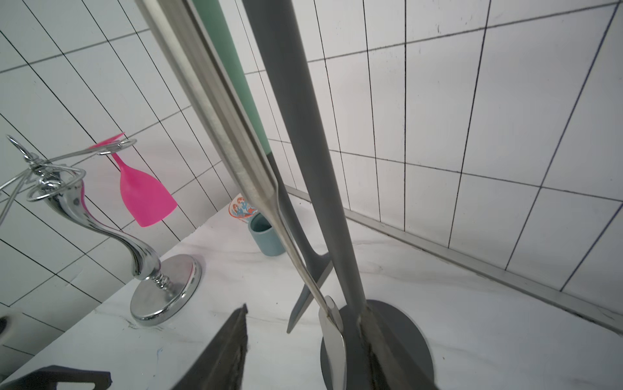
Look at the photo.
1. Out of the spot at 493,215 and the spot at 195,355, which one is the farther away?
The spot at 195,355
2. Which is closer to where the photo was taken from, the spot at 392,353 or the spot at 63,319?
The spot at 392,353
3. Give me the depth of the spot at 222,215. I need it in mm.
639 millimetres
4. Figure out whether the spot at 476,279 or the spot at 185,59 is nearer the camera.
The spot at 185,59
